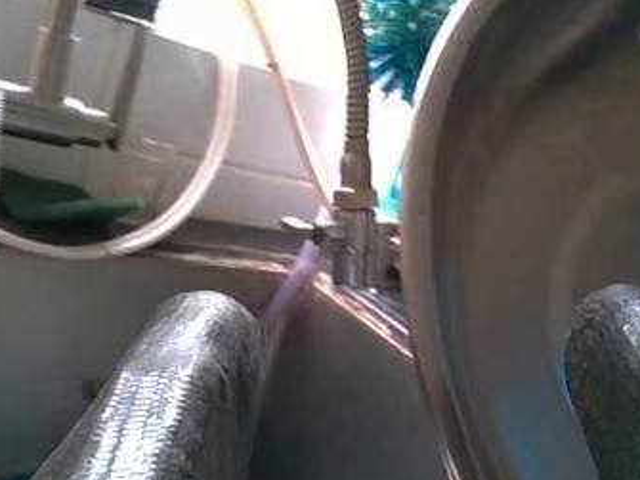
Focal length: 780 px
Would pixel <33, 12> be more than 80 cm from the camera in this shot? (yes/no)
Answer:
no
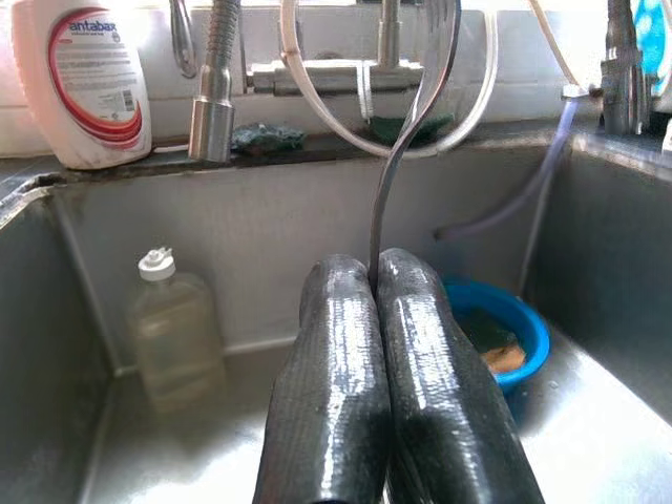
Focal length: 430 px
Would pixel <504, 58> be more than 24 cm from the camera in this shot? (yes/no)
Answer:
yes
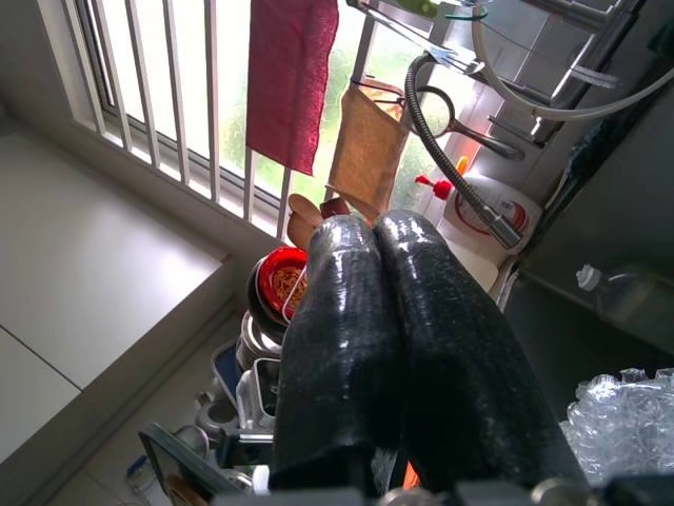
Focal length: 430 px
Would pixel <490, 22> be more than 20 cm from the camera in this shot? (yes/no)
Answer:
yes
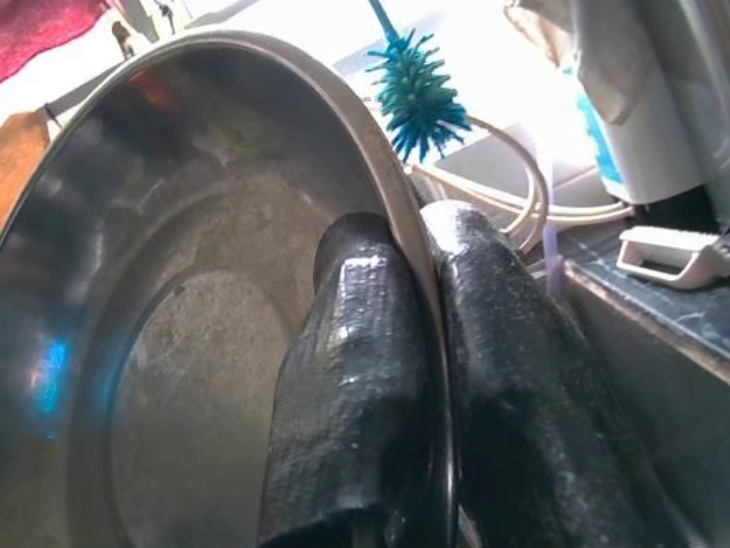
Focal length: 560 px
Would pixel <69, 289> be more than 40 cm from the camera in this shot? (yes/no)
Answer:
no
